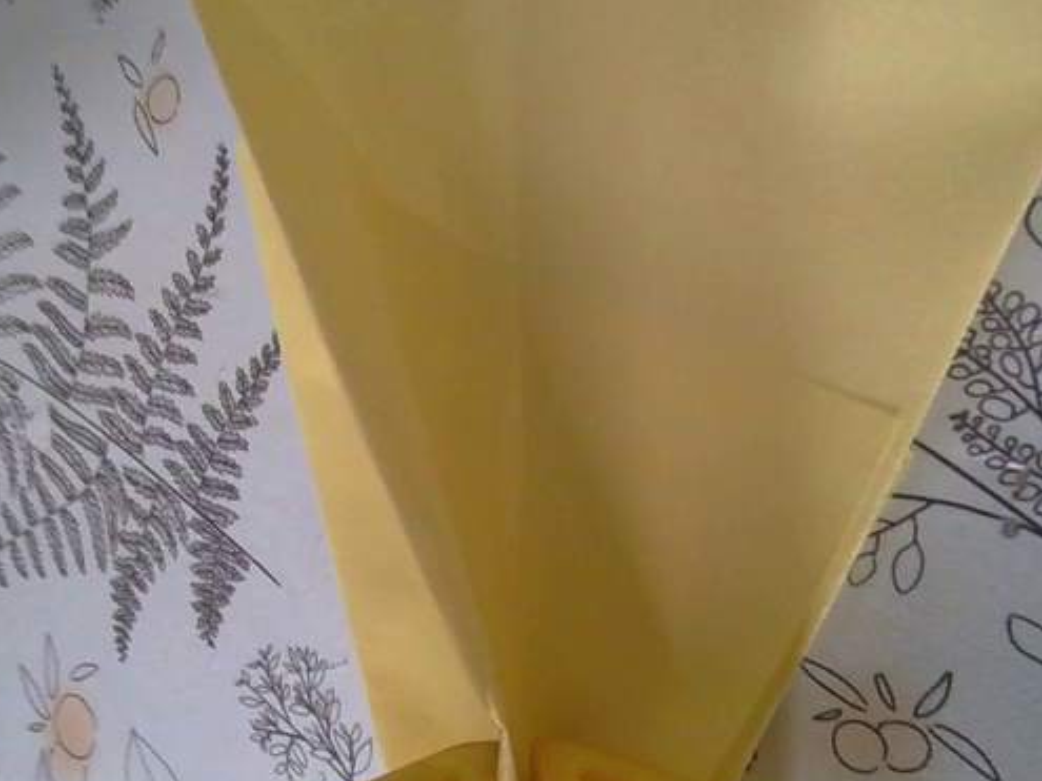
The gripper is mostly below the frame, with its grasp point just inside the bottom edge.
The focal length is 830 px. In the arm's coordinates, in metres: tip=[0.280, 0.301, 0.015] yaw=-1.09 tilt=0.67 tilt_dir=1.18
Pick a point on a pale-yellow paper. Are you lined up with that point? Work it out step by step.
Pale-yellow paper: at (634, 257)
Where the gripper would land if lowered straight down: (531, 773)
Offset right in the picture ≈ 0.016 m
Offset up in the picture ≈ 0.057 m
Picture right, in the arm's axes = (cos(yaw), sin(yaw)) = (cos(-1.09), sin(-1.09)) = (0.462, -0.887)
Picture up, in the arm's axes = (-sin(yaw), cos(yaw)) = (0.887, 0.462)
Move = offset right × picture right + offset up × picture up = 0.016 × (0.462, -0.887) + 0.057 × (0.887, 0.462) = (0.058, 0.012) m
Goal = tip + move = (0.280, 0.301) + (0.058, 0.012) = (0.338, 0.313) m
Distance to move = √(0.058² + 0.012²) = 0.059 m
Lined up (within 0.02 m)? 0.059 ≥ 0.02, so no
